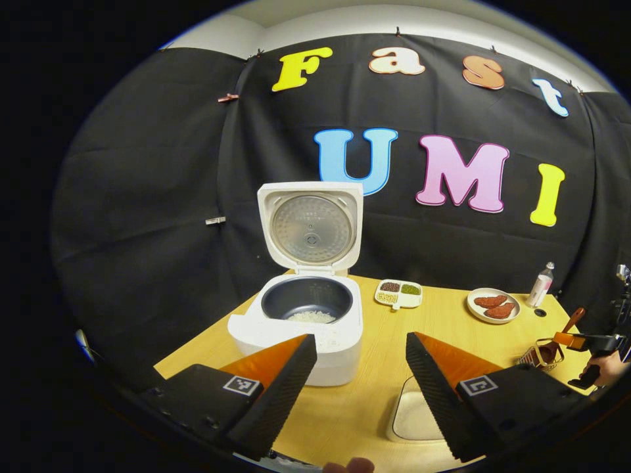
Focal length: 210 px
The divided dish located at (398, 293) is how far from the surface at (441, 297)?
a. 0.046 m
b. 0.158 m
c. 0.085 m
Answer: b
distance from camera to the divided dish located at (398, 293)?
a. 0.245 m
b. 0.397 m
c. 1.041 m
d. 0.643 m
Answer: d
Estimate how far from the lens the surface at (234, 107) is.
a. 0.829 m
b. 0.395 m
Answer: a
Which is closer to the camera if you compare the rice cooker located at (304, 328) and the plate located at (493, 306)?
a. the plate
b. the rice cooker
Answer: b
